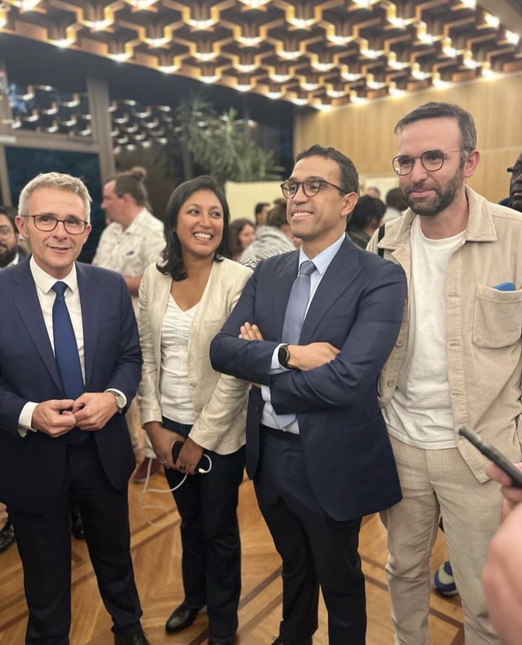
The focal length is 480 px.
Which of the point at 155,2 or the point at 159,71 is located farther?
the point at 159,71

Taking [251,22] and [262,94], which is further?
[262,94]

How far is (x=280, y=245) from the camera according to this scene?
357 centimetres

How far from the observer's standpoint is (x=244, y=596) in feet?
6.95

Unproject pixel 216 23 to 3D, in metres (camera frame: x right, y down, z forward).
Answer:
(-0.54, -3.62, 5.78)

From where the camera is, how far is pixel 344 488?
1408mm

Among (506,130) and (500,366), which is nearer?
(500,366)

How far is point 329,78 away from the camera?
826 cm

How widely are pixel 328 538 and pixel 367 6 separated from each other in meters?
5.93

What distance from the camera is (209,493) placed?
1.75 metres

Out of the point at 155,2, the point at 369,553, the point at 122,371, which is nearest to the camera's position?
the point at 122,371

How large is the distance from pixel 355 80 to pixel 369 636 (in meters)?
8.72

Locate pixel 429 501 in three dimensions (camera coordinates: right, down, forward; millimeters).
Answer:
(540, 577, 1531)

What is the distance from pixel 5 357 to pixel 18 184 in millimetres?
6043

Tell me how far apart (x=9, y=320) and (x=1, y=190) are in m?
5.83

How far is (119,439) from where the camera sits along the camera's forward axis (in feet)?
5.51

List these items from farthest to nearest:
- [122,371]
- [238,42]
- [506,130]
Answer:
[506,130], [238,42], [122,371]

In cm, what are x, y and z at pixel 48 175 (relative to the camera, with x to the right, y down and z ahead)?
(-71, -49, 158)

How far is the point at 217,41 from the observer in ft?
21.2

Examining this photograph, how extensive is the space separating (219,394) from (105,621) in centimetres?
118

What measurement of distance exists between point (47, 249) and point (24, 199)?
0.19 metres

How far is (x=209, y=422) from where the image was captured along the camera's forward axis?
1.67m

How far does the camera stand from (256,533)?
260cm
